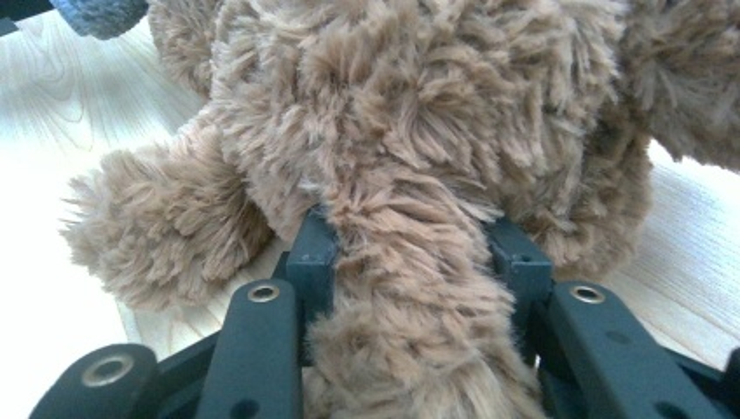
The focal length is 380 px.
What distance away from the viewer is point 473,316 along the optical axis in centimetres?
6.8

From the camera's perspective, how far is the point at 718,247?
136mm

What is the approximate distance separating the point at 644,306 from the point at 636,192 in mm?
52

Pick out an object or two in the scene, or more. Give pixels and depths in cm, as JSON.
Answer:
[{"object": "bear", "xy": [419, 96], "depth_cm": 7.7}]

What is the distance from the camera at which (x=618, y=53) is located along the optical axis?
82mm

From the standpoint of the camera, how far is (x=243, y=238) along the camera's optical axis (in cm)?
14.8

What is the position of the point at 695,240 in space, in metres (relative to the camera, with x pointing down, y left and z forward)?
(0.011, -0.121, 0.139)

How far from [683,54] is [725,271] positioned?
0.094 meters

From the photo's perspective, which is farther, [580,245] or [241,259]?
[241,259]

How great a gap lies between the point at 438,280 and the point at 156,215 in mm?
94

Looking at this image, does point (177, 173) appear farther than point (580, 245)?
Yes

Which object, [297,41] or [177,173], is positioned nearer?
[297,41]

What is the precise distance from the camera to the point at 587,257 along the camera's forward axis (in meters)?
0.098

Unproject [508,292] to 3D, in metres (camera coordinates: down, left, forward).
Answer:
(0.016, -0.027, 0.072)

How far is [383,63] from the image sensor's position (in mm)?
76

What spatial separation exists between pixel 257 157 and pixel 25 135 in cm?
24.8

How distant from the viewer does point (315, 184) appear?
0.274ft

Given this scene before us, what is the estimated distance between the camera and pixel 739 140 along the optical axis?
3.19 inches
